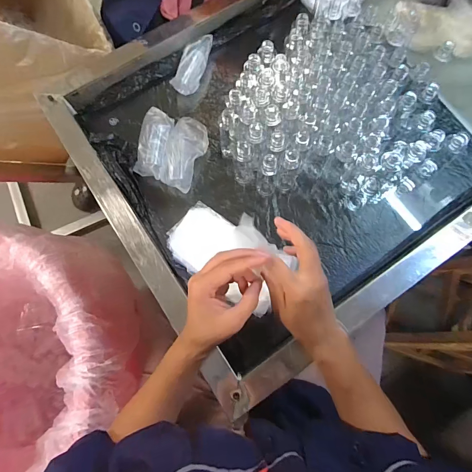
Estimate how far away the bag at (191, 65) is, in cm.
57.2
